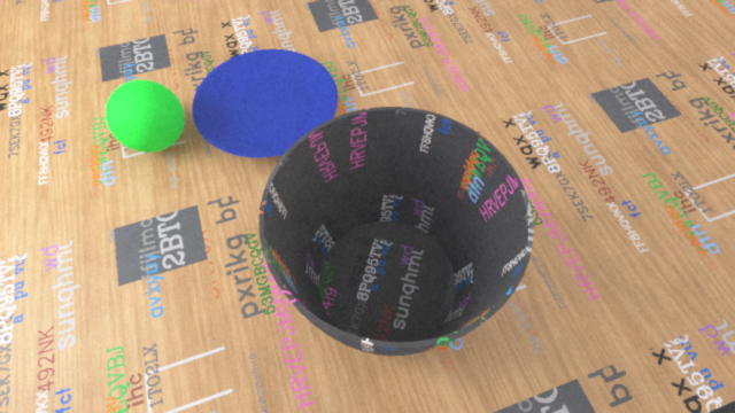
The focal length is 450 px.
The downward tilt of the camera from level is 60°.
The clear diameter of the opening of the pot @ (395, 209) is 0.16 m.
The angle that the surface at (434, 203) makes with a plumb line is 13°.
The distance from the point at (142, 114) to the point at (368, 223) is 0.22 m.
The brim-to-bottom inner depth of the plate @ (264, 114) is 0.01 m.
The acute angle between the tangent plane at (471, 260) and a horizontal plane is 77°.
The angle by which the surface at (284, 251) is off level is 80°.
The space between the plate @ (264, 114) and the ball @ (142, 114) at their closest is 0.01 m.
